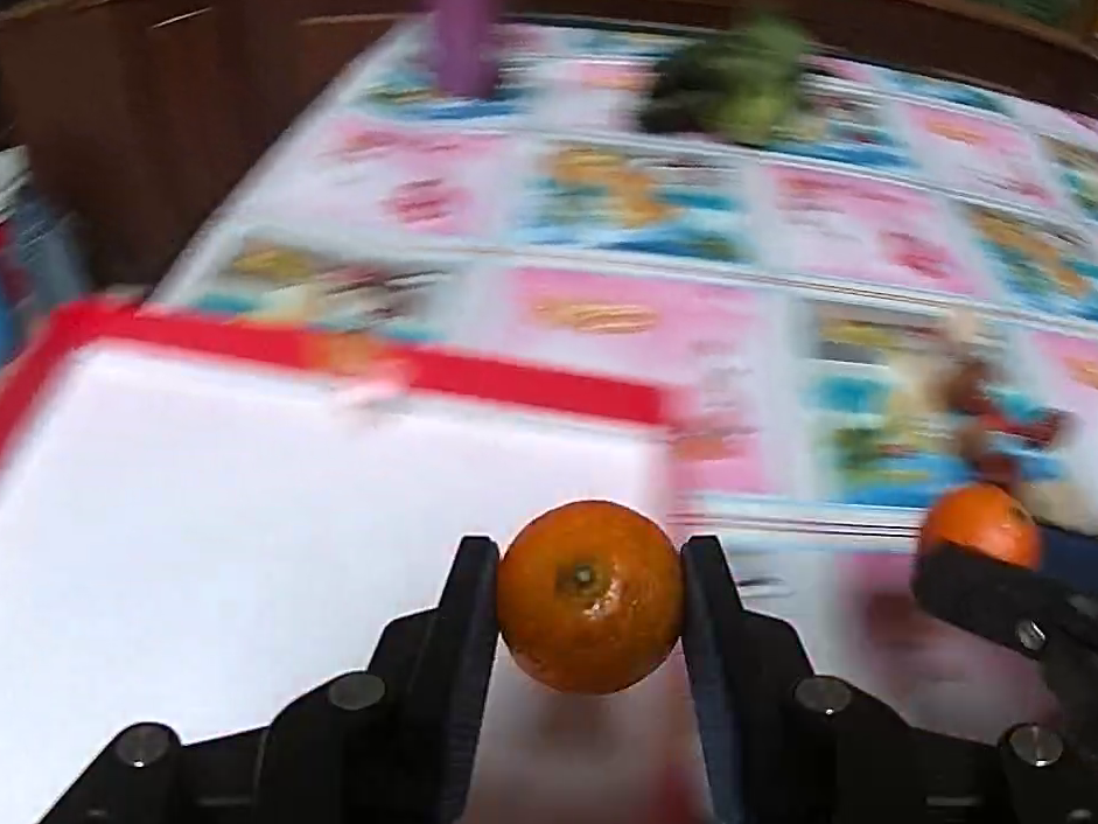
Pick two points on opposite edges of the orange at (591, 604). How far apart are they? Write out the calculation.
True size ≈ 3.0 cm
Edge pixels: (591, 500), (591, 695)
Size in the image = 695 - 500 = 195 px
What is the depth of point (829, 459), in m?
0.268
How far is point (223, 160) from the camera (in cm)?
133.1
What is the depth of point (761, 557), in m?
0.235
